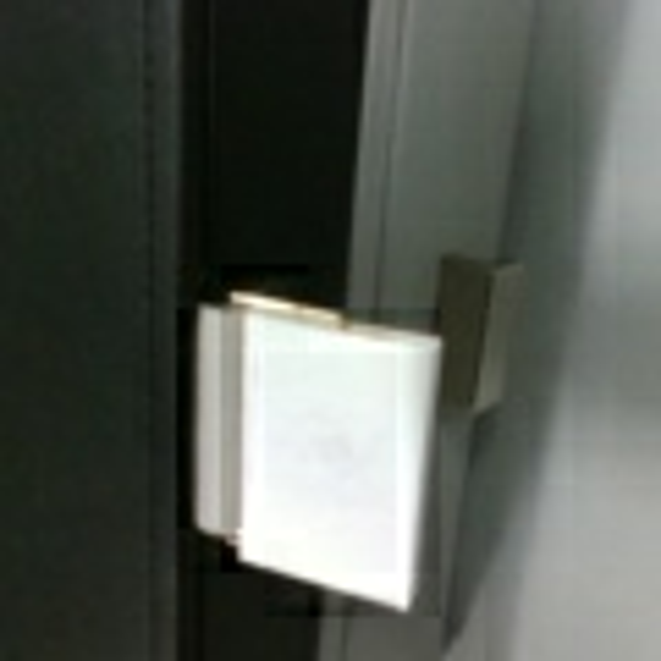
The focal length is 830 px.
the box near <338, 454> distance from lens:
12.7 centimeters
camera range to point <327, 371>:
12.4 centimeters
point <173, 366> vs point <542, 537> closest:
point <173, 366>
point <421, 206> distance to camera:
18.0 centimeters
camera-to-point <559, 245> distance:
21.2 centimeters
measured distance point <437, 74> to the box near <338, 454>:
8.8 centimeters
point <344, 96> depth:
15.0 centimeters
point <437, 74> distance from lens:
17.2 centimeters
